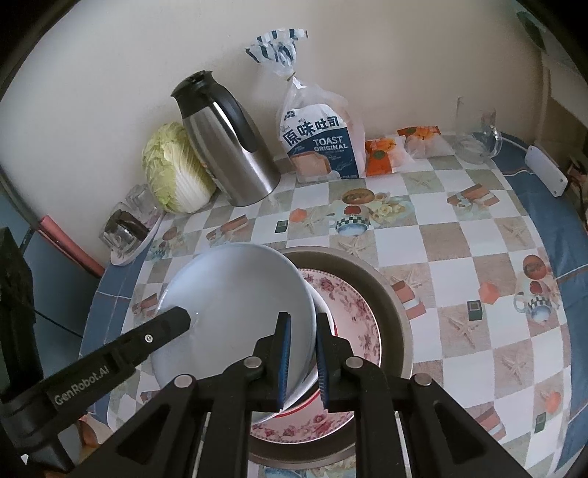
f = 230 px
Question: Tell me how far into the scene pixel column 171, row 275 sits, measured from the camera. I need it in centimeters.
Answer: about 40.4 centimeters

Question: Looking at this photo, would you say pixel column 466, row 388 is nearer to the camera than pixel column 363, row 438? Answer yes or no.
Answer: no

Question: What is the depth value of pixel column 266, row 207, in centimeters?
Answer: about 41.0 centimeters

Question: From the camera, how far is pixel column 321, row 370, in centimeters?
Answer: about 8.1 centimeters

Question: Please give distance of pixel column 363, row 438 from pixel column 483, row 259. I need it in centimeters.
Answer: about 29.5 centimeters

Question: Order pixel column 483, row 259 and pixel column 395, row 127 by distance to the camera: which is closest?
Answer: pixel column 483, row 259

